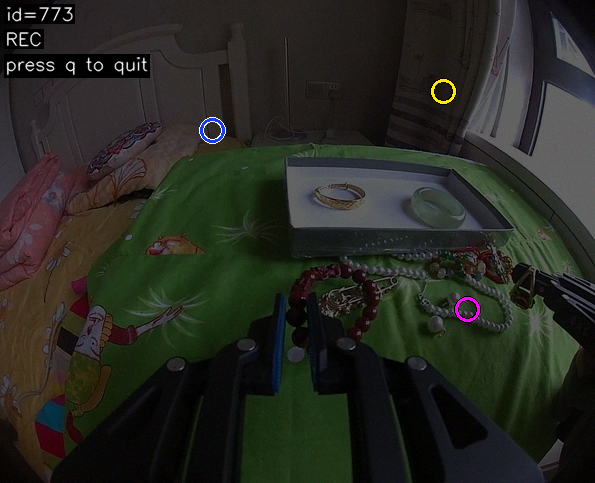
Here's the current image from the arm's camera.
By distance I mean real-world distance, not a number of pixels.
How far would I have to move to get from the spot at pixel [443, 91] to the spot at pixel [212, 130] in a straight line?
1015 mm

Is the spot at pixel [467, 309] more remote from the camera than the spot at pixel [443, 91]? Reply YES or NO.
NO

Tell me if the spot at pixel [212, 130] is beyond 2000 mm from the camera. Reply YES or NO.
NO

